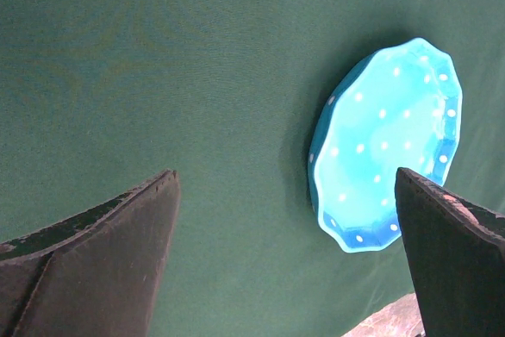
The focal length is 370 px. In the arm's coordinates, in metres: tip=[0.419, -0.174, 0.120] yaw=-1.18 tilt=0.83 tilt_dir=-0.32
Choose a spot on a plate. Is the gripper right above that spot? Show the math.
Plate: pixel (389, 143)
Spot straight below the gripper: (188, 123)
Error right in the image ≈ 0.189 m
Error up in the image ≈ -0.050 m
Image right, in the arm's axes = (cos(yaw), sin(yaw)) = (cos(-1.18), sin(-1.18)) = (0.381, -0.925)
Image up, in the arm's axes = (-sin(yaw), cos(yaw)) = (0.925, 0.381)
Move = error right · image right + error up · image up = 0.189 · (0.381, -0.925) + (-0.050) · (0.925, 0.381) = (0.026, -0.194) m
New position = tip + move = (0.419, -0.174) + (0.026, -0.194) = (0.445, -0.368) m
Length of the move = √(0.026² + (-0.194)²) = 0.196 m
Lined up (within 0.02 m)? 0.196 ≥ 0.02, so no
